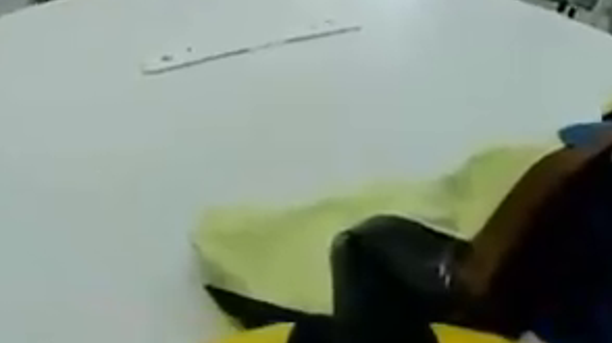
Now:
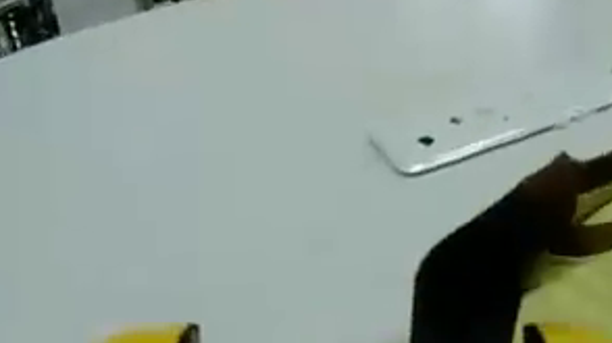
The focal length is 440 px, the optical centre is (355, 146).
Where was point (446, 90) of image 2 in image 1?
[200, 39]
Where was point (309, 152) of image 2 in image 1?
[107, 71]
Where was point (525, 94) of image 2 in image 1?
[249, 38]
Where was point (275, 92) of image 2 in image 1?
[102, 46]
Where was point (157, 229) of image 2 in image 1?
[24, 107]
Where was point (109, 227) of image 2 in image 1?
[0, 110]
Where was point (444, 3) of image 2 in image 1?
out of view
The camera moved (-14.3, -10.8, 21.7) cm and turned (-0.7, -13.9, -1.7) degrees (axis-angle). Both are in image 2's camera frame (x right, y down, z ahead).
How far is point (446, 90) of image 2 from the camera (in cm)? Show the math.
Match in image 1: (200, 39)
Lens distortion: too large to triangulate
Estimated depth ≈ 36.6 cm
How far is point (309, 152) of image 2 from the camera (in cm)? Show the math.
Match in image 1: (107, 71)
Lens distortion: too large to triangulate
Estimated depth ≈ 30.1 cm
